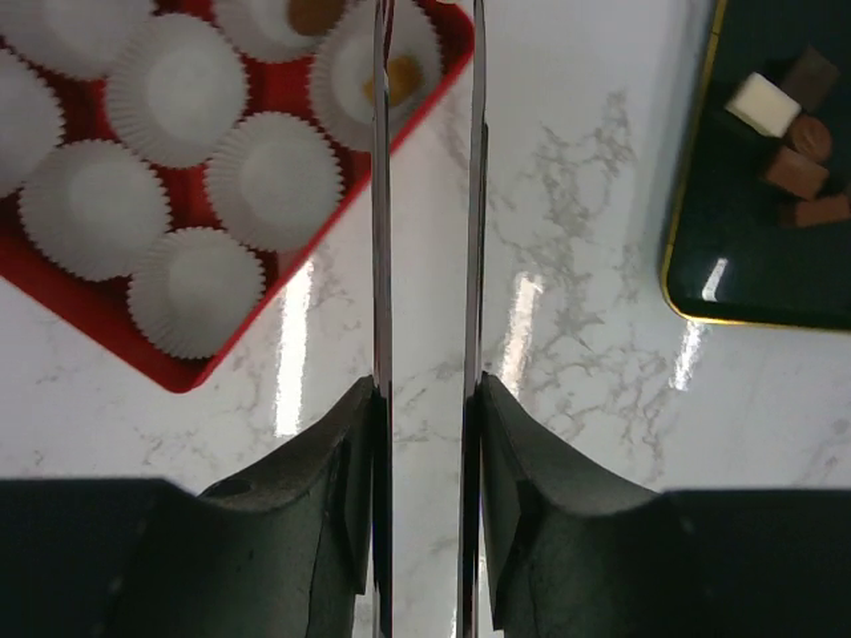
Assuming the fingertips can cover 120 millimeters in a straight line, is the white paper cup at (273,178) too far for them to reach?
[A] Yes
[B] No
[A]
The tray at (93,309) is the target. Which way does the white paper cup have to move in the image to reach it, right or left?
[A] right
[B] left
[B]
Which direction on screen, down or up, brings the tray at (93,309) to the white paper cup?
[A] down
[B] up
[B]
